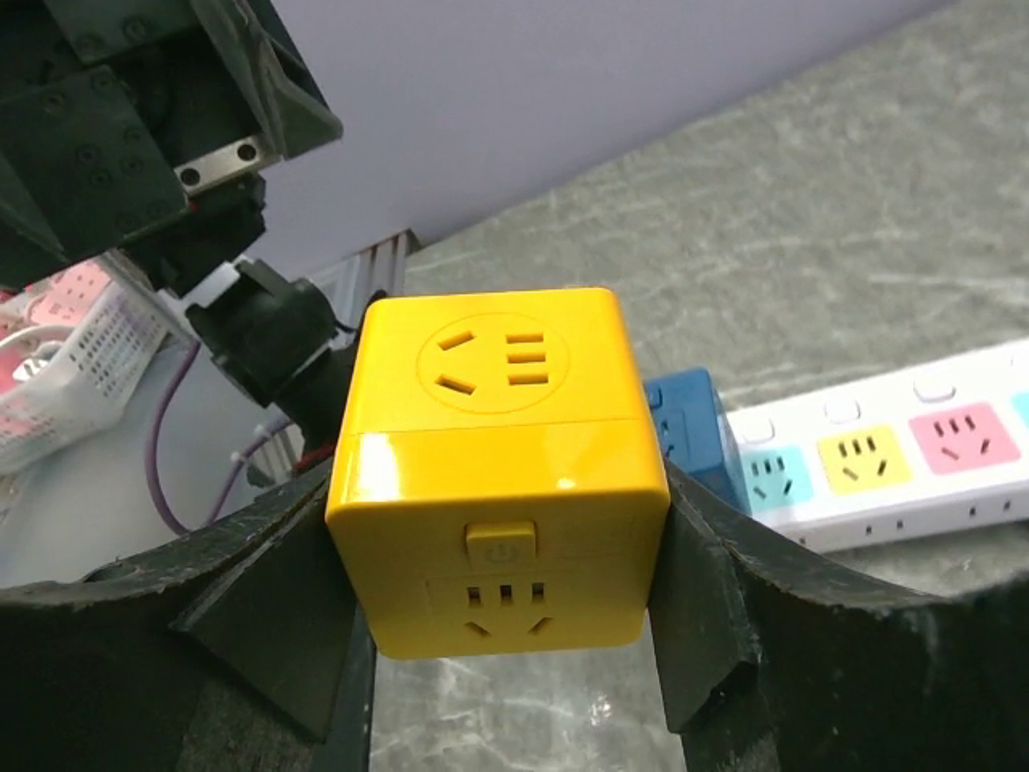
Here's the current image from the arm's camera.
Input: In comparison to the yellow cube adapter, how is the blue block at (695, 435) placed relative to the camera: closer or farther?
Output: farther
Input: The blue block at (695, 435) is fixed in place; which horizontal direction should the yellow cube adapter be shifted to reach it?
Output: right
Input: Compared with the blue block at (695, 435), is the power strip on the right or the left in the picture?
Output: right
Input: Moving the power strip so it sits at the yellow cube adapter: farther from the camera, or closer to the camera?
Output: closer
Input: Is the yellow cube adapter too broad to fit between fingers with a 4 inches opening? True or false?
Output: false
